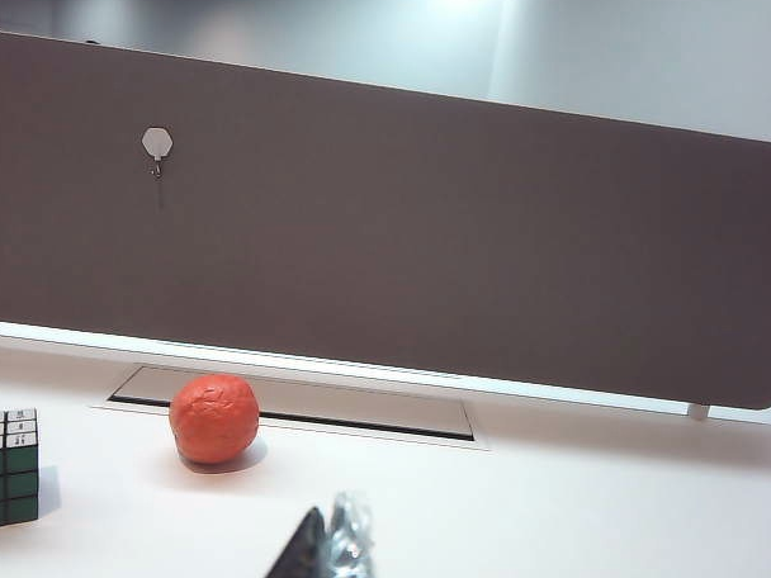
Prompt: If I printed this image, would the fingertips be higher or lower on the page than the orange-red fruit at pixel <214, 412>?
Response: The fingertips are lower in the image.

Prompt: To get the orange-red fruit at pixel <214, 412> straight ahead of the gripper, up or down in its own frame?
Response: The gripper should go down.

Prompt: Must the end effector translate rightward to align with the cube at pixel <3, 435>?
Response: nope

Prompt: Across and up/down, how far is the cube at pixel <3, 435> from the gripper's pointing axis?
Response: Shift 0.248 metres left and 0.199 metres down.

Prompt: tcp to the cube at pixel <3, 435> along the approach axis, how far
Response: It's 0.210 metres.

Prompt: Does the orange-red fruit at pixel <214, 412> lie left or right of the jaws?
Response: Left, that's it.

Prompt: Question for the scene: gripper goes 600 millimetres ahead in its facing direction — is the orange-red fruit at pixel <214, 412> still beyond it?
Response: nope

